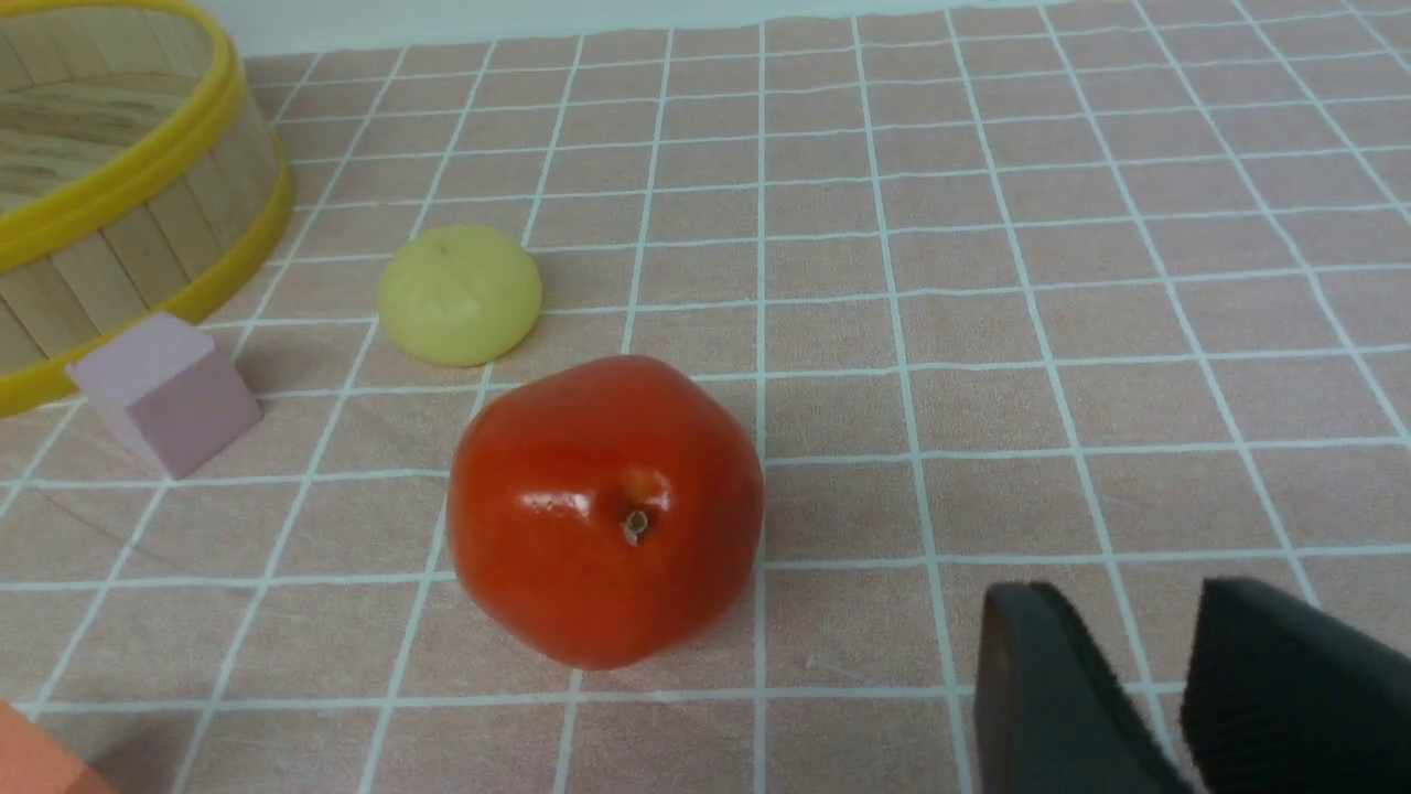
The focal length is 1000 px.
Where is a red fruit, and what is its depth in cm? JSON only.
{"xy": [606, 512], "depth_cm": 21.7}
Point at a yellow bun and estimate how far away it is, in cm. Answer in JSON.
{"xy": [460, 294], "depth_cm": 33.7}
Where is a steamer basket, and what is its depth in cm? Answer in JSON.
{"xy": [138, 182], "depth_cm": 35.0}
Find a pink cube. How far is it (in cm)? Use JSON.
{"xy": [167, 390], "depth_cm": 31.0}
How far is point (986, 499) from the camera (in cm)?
29.9
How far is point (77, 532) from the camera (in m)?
0.316
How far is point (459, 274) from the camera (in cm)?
33.9
